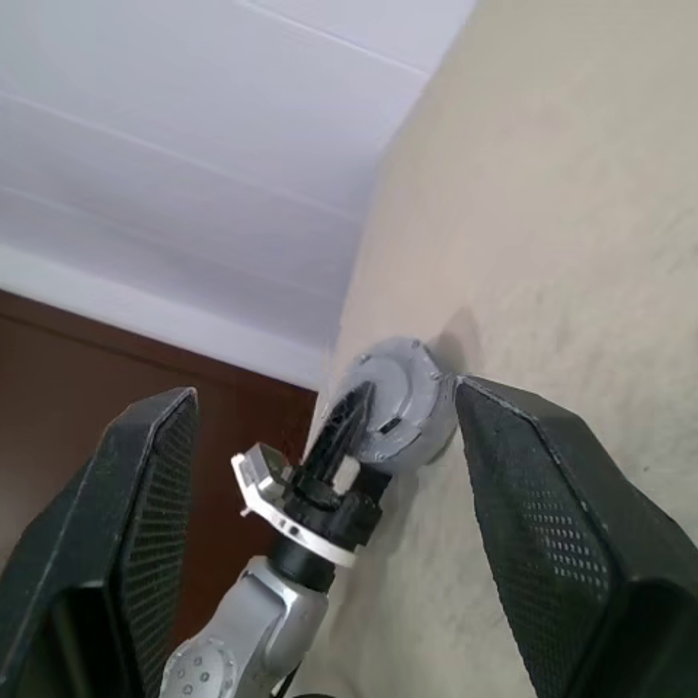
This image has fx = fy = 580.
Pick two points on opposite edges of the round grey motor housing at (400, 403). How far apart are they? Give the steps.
Physical span ≈ 8.7 cm
Edges: (383, 341), (418, 466)
Apparent span = √((418 - 383)² + (466 - 341)²) = 130 px
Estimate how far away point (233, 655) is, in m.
0.337
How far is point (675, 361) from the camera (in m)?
0.186
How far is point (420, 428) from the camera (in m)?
0.333
